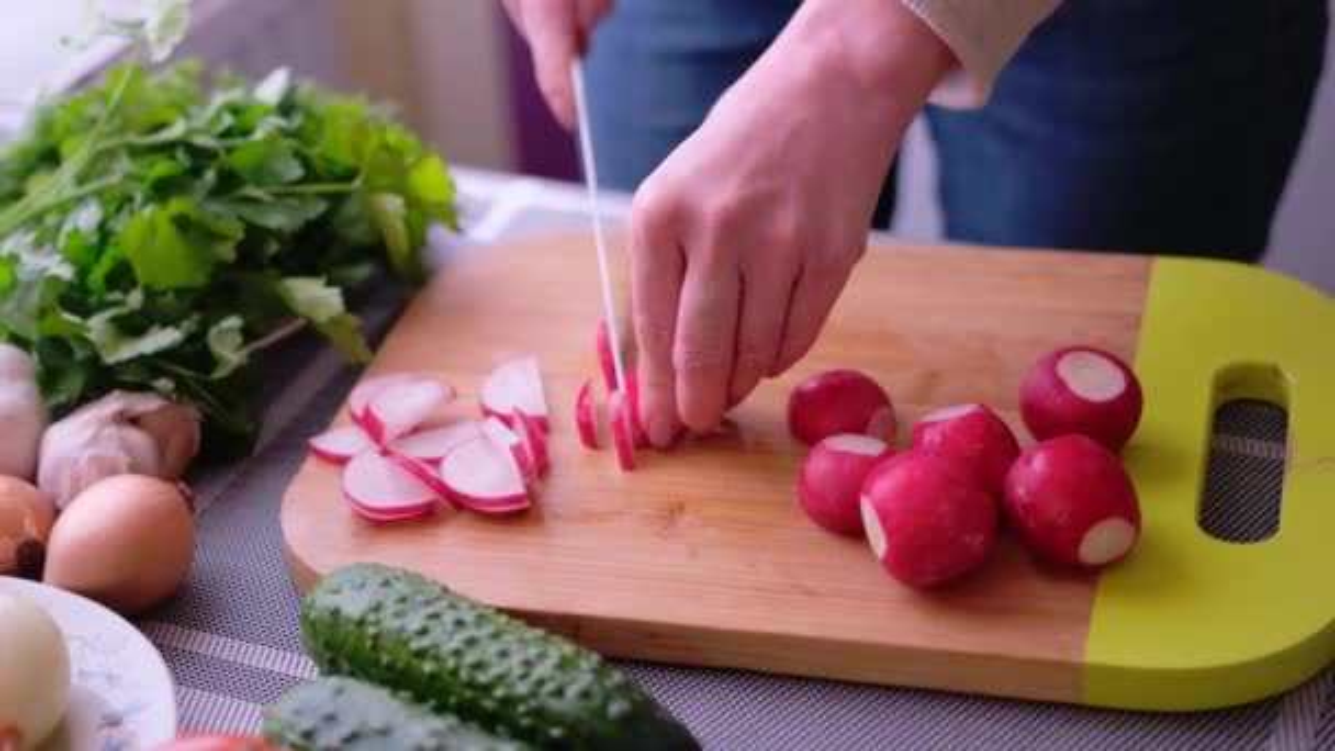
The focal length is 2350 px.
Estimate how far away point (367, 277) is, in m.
0.97
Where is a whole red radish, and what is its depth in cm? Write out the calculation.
Location: (1072, 501)
Opposite edges: (1017, 460), (1131, 547)
Apparent span = √((1131 − 1017)² + (547 − 460)²) = 143 px
Physical span ≈ 4.7 cm
Depth = focal length × physical span / apparent span = 2350 × 4.7 / 143 = 77.2 cm
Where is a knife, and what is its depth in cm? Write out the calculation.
Location: (598, 242)
Opposite edges: (576, 58), (633, 453)
Apparent span = √((633 − 576)² + (453 − 58)²) = 399 px
Physical span ≈ 14.9 cm
Depth = focal length × physical span / apparent span = 2350 × 14.9 / 399 = 87.8 cm
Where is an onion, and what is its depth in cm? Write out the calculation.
Location: (124, 543)
Opposite edges: (45, 576), (192, 512)
Apparent span = √((192 − 45)² + (576 − 512)²) = 160 px
Physical span ≈ 5.3 cm
Depth = focal length × physical span / apparent span = 2350 × 5.3 / 160 = 77.8 cm
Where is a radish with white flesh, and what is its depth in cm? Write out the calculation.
Location: (927, 519)
Opposite edges: (872, 468), (978, 567)
Apparent span = √((978 − 872)² + (567 − 468)²) = 145 px
Physical span ≈ 4.6 cm
Depth = focal length × physical span / apparent span = 2350 × 4.6 / 145 = 74.6 cm
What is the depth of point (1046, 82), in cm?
97.0
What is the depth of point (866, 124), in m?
0.79
